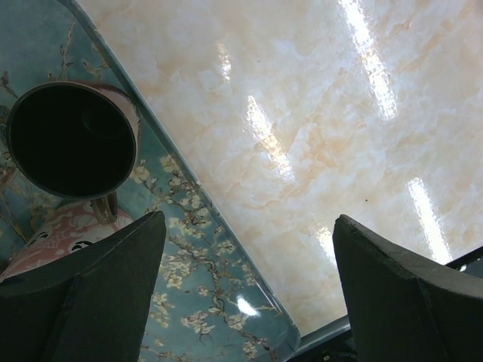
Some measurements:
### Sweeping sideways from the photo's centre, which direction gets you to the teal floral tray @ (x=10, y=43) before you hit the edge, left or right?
left

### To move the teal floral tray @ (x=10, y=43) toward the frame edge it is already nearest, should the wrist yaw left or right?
right

